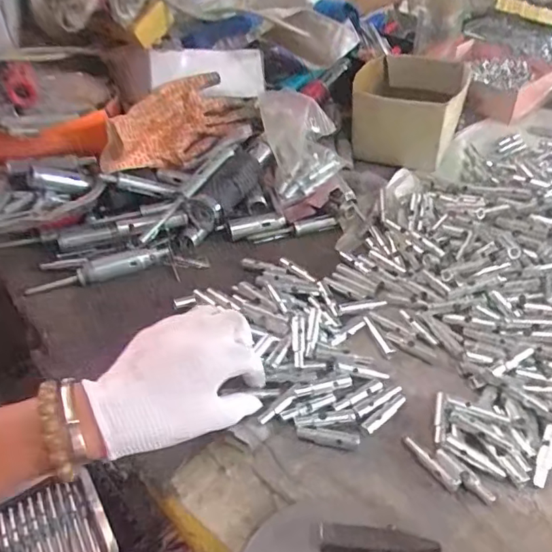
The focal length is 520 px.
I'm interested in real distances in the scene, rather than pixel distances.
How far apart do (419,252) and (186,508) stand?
35.7cm

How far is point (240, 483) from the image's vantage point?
1.320 ft

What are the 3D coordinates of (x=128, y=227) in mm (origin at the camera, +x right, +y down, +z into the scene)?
(-169, -56, 601)

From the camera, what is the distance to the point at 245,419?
0.442 meters

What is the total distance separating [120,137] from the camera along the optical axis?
1.956 feet

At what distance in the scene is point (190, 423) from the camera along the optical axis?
0.387m

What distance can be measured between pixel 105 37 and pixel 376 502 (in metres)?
0.670

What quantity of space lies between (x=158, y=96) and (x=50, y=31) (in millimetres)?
205

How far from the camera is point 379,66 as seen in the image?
800 mm

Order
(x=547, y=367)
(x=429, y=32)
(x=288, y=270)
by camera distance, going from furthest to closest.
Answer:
(x=429, y=32) → (x=288, y=270) → (x=547, y=367)

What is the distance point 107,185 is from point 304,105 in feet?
0.878

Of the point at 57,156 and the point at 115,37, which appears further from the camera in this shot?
the point at 115,37

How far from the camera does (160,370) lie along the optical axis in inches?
15.53

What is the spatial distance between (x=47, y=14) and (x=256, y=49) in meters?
0.278

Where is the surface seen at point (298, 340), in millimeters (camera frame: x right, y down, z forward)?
(21, 60, 489)

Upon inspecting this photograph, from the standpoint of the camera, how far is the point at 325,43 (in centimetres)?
78.2

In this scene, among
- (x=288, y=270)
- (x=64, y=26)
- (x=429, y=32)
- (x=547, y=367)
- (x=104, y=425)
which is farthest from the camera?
(x=429, y=32)

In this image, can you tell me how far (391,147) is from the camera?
747 millimetres

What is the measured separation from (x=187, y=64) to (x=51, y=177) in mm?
242

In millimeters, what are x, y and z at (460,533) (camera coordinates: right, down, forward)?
(132, 184, 376)

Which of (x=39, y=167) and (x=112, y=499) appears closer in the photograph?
(x=39, y=167)

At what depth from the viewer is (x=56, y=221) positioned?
2.014ft

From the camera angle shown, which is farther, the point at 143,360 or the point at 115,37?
the point at 115,37
